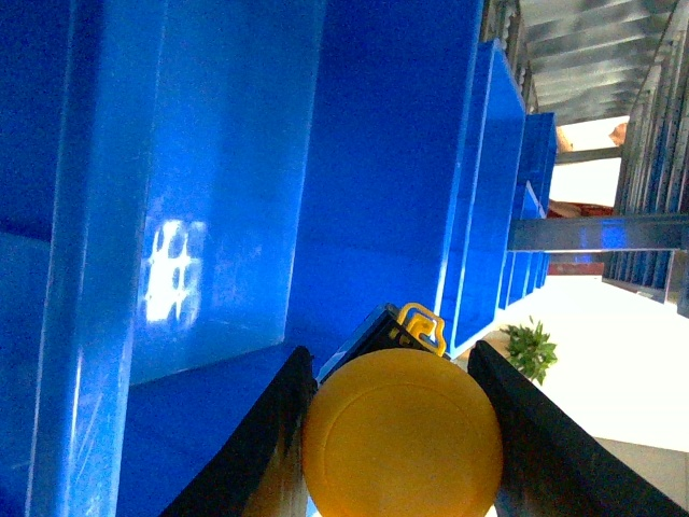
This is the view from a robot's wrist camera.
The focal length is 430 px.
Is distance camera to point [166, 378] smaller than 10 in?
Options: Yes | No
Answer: No
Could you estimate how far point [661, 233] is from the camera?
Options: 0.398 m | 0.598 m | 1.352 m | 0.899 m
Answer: 0.899 m
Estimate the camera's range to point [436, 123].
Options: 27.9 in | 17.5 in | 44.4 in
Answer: 17.5 in
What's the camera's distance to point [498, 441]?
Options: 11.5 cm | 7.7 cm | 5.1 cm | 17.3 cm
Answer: 7.7 cm
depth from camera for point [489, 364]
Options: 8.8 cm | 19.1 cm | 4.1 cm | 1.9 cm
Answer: 8.8 cm
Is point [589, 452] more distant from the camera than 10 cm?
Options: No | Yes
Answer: No
